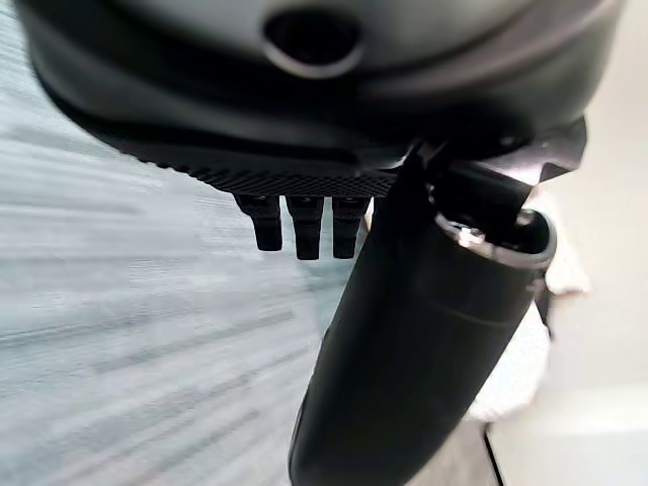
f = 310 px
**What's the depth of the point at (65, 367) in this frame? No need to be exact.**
54 centimetres

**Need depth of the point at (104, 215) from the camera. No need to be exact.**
64 centimetres

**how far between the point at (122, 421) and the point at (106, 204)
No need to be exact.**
44 centimetres

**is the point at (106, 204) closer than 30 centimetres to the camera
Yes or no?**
no

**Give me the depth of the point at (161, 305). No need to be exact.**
68 centimetres

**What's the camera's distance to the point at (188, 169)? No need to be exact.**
8 centimetres

